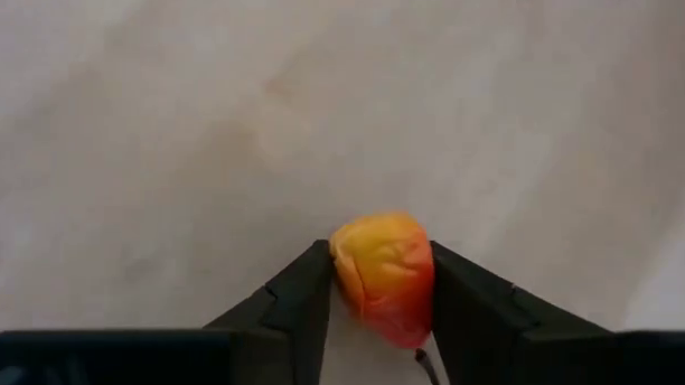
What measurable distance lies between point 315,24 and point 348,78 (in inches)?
0.95

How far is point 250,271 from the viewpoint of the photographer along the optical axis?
106mm

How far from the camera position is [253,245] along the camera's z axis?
108 mm

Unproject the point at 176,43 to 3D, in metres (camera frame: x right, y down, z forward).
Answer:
(-0.055, -0.050, 0.118)

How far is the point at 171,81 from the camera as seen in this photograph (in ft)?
0.38

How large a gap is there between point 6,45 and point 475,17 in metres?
0.16

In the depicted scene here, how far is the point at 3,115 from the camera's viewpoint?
105 mm

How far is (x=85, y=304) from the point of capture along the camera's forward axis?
9.7 centimetres

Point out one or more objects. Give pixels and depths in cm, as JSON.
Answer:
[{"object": "tiny orange fruit", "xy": [384, 274], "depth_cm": 8.8}, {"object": "thin dark stem", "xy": [423, 365], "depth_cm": 10.6}]

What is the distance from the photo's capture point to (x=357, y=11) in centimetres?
13.2

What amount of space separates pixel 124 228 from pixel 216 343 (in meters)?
0.09

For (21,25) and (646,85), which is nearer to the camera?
(21,25)

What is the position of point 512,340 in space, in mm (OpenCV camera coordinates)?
(28, 24, 58)

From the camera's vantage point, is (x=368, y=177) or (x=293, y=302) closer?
(x=293, y=302)

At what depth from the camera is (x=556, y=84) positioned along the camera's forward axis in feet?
0.46

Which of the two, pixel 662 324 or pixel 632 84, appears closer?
pixel 662 324

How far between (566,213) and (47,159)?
16.8 cm

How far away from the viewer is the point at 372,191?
117mm
